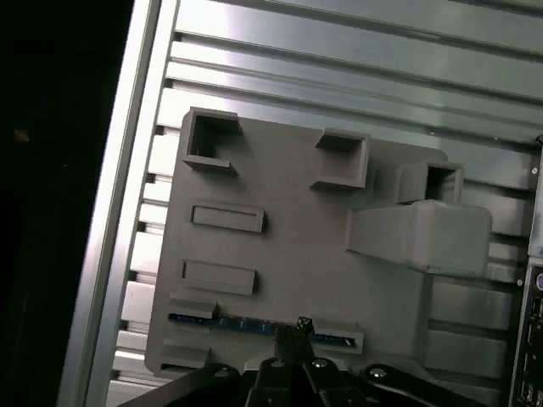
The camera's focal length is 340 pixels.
Question: Report the depth value at the spot at pixel (x=328, y=188).
Answer: 25.4 cm

Question: Camera distance of the grey fixture plate at (x=288, y=255)?
Answer: 26.3 cm

Question: Has the spot at pixel (x=469, y=37) got more than 20 cm of space between it and the camera?
Answer: yes

Question: Work out how far the spot at pixel (x=387, y=47) is from the camera's viewpoint.
Answer: 27.9 cm

Question: Distance, the spot at pixel (x=328, y=188) to the spot at pixel (x=188, y=259)?
Answer: 12.0 cm

Question: In this picture, how far from the camera is the spot at pixel (x=188, y=259)?
Answer: 26.1 cm

Question: Next, the distance between the grey fixture plate at (x=288, y=255) and the spot at pixel (x=456, y=24).
Answer: 24.2 cm

